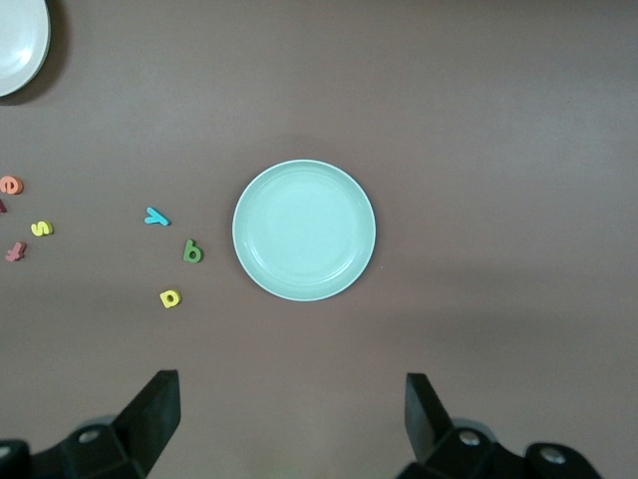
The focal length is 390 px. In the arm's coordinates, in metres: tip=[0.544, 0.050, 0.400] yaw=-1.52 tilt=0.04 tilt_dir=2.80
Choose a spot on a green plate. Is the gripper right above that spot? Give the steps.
Green plate: pixel (304, 230)
Spot straight below the gripper: (315, 240)
Gap right in the image ~ -0.015 m
Gap up in the image ~ 0.016 m
Image right, in the arm's axes = (cos(yaw), sin(yaw)) = (cos(-1.52), sin(-1.52)) = (0.051, -0.999)
Image up, in the arm's axes = (-sin(yaw), cos(yaw)) = (0.999, 0.051)
Move = gap right * image right + gap up * image up = -0.015 * (0.051, -0.999) + 0.016 * (0.999, 0.051) = (0.015, 0.016) m
Target = tip + move = (0.544, 0.050) + (0.015, 0.016) = (0.559, 0.066) m
Length of the move = sqrt(0.015**2 + 0.016**2) = 0.022 m
Lined up (within 0.02 m)? 0.022 >= 0.02, so no
